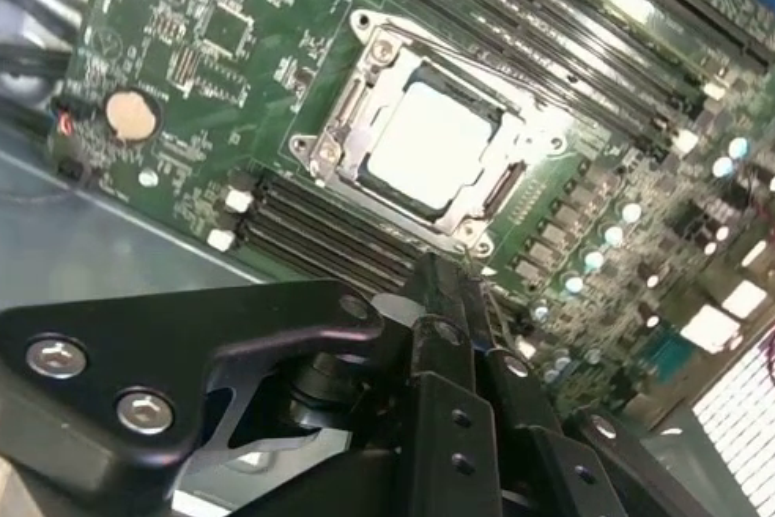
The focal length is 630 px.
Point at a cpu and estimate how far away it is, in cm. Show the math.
Pixel: (433, 142)
Opposite edges: (405, 196), (457, 103)
Span in the image = √((457 − 405)² + (196 − 103)²) = 107 px
True span ≈ 4.4 cm
Distance = focal length × true span ÷ span in the image = 630 × 4.4 ÷ 107 = 25.9 cm
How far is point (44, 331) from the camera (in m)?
0.07
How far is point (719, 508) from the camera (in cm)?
25.0
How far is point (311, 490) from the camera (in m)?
0.08
